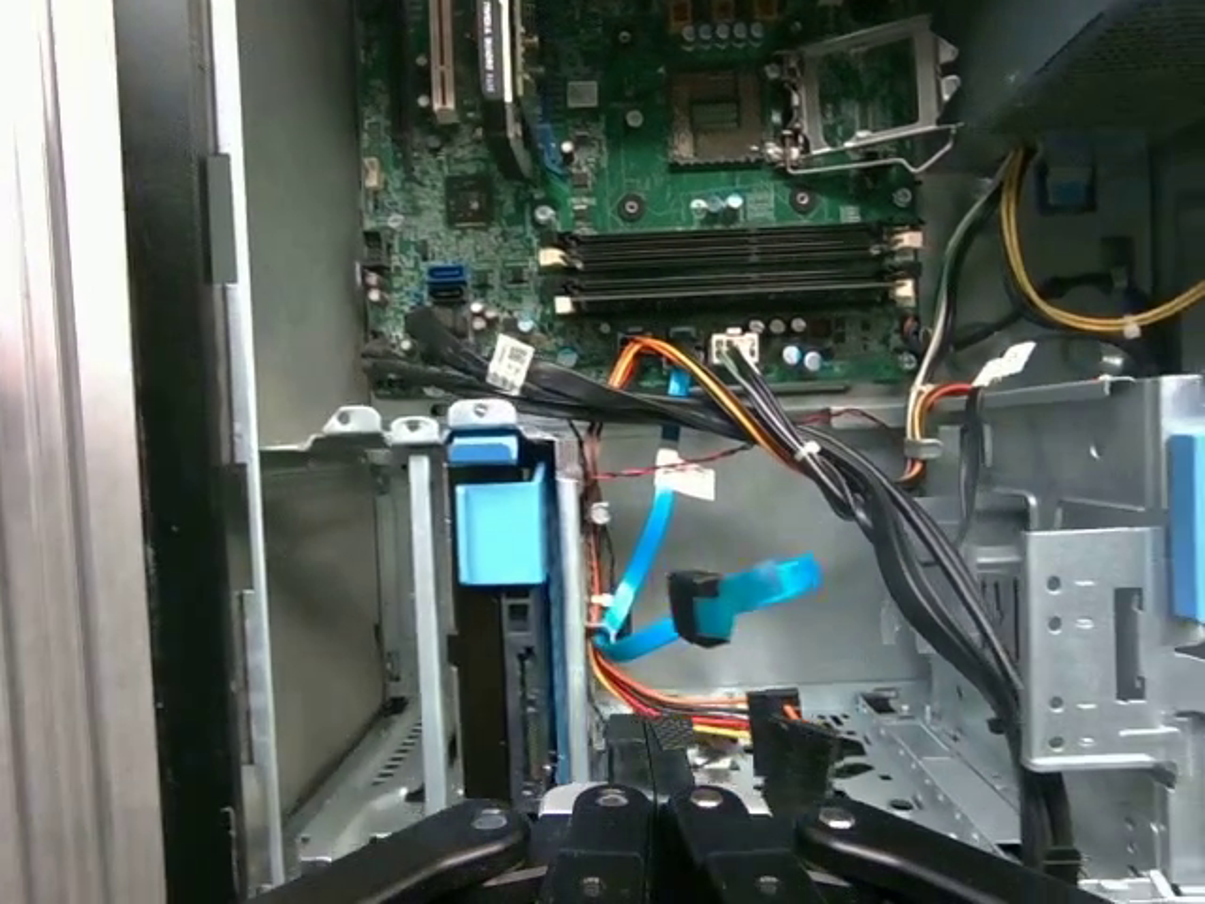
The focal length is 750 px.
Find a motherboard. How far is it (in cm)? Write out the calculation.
Pixel: (595, 174)
Opposite edges: (362, 197), (915, 197)
Apparent span = 915 − 362 = 553 px
Physical span ≈ 24.3 cm
Depth = focal length × physical span / apparent span = 750 × 24.3 / 553 = 33.0 cm
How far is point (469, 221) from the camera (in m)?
0.330
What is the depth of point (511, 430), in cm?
19.5
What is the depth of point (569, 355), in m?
0.324
